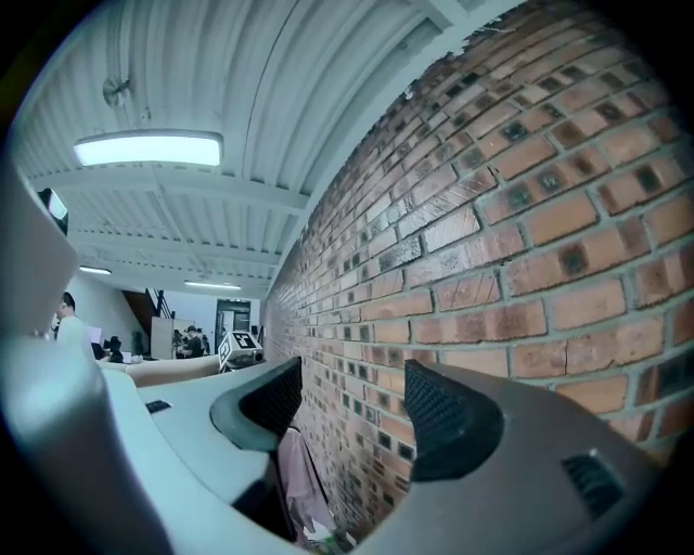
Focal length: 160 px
**Question:** What is the depth value of the spot at pixel <343, 204>? No need to be exact. Spell it out.
**Answer:** Sixty-nine centimetres.

**Question:** What's the distance from my viewpoint to the spot at pixel <316, 313>? No need to be exact. Spell it out.
**Answer:** Eighty-two centimetres.

**Question:** Looking at this photo, is the spot at pixel <249, 242> or the spot at pixel <375, 298> farther from where the picture was taken?
**Answer:** The spot at pixel <249, 242>.

**Question:** Depth-wise, the spot at pixel <231, 322> or the spot at pixel <397, 295>: which comes first?
**Answer:** The spot at pixel <397, 295>.

**Question:** Camera-to-spot at pixel <216, 246> range? No need to be exact. Spell it out.
**Answer:** Two hundred eighteen centimetres.

